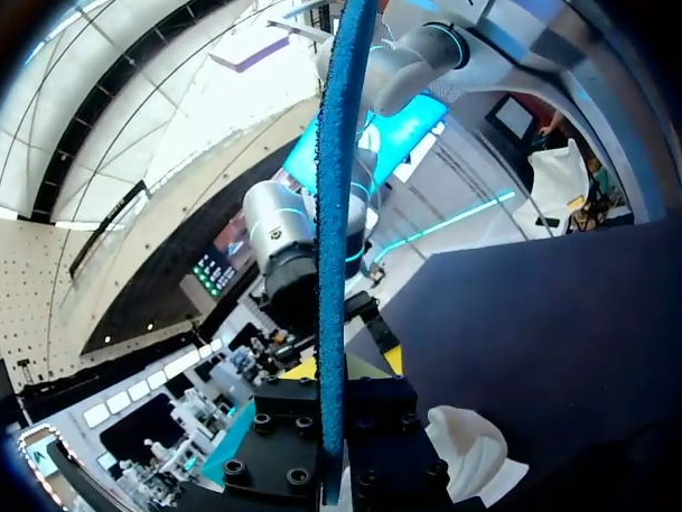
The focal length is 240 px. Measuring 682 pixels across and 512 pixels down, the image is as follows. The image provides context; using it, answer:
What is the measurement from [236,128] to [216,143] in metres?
0.621

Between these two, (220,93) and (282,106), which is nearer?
(220,93)

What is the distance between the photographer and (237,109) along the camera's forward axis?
4.219 meters

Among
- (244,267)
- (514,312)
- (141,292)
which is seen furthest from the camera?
(244,267)

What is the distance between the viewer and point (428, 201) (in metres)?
4.487

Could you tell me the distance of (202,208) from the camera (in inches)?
206.95

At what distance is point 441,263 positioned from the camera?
2.646ft

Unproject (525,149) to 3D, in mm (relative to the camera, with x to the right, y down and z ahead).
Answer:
(1420, -829, 1269)

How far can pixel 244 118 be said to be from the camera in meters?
4.561

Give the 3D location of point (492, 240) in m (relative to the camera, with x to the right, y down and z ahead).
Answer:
(1.734, -0.192, 2.323)

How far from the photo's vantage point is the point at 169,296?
596.3 centimetres

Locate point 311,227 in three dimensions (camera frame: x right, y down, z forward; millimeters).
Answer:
(-44, -42, 354)

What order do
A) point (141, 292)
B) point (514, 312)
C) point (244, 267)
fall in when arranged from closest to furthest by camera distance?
point (514, 312)
point (141, 292)
point (244, 267)

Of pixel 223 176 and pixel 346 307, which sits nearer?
pixel 346 307

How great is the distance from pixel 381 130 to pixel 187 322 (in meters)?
8.067

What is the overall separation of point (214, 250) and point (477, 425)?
779.7 cm

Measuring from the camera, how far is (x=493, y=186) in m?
2.769

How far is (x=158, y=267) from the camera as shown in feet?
16.661

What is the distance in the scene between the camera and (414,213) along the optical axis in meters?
5.006

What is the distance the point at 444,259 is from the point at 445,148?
3068mm

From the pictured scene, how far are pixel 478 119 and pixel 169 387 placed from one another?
24.972 feet

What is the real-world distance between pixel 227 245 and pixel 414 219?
17.789 feet

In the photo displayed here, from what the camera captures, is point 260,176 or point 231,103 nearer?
point 231,103
